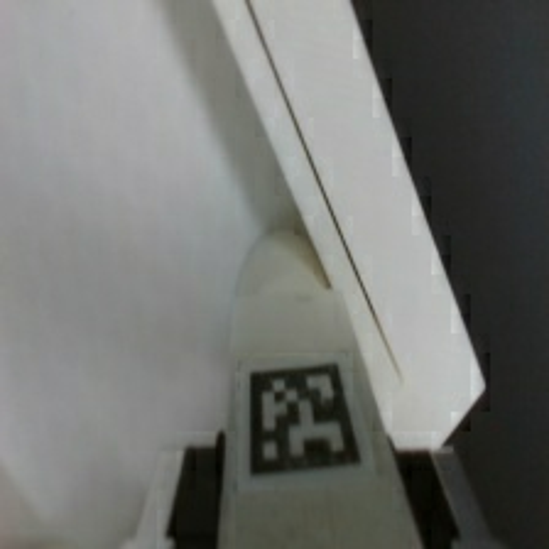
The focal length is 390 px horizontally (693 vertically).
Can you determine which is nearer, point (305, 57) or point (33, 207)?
point (305, 57)

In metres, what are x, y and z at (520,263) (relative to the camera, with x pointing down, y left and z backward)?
(-0.001, -0.092, -0.148)

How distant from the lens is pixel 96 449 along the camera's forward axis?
0.148m

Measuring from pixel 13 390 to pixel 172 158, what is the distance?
0.255 ft

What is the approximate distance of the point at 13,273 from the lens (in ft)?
0.436

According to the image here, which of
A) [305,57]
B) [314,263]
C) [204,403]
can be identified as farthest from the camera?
[204,403]

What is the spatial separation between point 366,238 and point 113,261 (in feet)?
0.281

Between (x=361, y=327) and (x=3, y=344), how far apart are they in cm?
12.5

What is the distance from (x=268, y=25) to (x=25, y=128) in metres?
0.083

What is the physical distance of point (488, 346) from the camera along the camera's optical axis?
0.154m

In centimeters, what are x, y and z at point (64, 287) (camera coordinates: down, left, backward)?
(0.4, 7.4, -13.5)

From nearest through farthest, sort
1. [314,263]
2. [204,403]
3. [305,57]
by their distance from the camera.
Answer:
[305,57] → [314,263] → [204,403]

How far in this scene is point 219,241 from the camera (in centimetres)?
13.6

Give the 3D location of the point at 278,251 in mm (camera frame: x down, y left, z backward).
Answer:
(-3, 0, -125)

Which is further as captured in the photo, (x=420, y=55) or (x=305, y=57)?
(x=420, y=55)

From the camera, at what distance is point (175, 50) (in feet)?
0.402

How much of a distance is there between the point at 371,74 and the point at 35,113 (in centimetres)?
10.4

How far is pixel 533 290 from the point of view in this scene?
0.151 meters

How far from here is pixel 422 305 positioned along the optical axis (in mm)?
117

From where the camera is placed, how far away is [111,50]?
0.121m

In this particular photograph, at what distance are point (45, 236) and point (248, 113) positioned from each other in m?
0.073

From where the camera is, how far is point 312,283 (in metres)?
0.117

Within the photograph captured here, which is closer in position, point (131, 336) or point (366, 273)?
point (366, 273)
